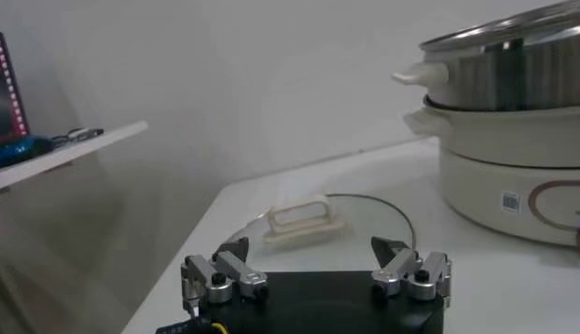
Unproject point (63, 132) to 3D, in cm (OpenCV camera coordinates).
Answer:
(-58.6, -9.0, 79.6)

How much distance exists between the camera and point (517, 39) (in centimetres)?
25.4

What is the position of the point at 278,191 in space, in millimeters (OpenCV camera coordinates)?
(-24, 52, 649)

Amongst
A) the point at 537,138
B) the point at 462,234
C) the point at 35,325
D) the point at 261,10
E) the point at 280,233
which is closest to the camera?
the point at 537,138

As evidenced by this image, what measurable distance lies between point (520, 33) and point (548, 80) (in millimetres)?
45

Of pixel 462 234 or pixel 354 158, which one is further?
pixel 354 158

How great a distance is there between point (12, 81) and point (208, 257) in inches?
23.82

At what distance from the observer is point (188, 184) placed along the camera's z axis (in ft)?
2.655

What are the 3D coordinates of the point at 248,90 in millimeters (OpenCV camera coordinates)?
(-96, -178, 717)

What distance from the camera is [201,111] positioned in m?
0.744

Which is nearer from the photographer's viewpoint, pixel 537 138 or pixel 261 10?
pixel 537 138

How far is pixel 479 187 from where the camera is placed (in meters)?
0.336

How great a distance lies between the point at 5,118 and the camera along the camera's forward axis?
0.678 metres

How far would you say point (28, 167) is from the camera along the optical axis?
383 mm

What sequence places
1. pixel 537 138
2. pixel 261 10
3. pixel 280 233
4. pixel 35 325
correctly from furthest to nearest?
pixel 35 325 > pixel 261 10 > pixel 280 233 > pixel 537 138

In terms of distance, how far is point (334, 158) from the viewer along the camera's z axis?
0.752 metres

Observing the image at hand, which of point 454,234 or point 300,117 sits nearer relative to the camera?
point 454,234

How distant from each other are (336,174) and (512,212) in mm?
367

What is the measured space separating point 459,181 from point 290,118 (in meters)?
0.436

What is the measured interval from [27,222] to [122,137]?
1.945 feet

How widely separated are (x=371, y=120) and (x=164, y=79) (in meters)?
0.495

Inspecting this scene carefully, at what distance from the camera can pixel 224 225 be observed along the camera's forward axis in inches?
22.36

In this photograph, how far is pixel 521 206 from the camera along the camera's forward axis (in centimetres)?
30.1
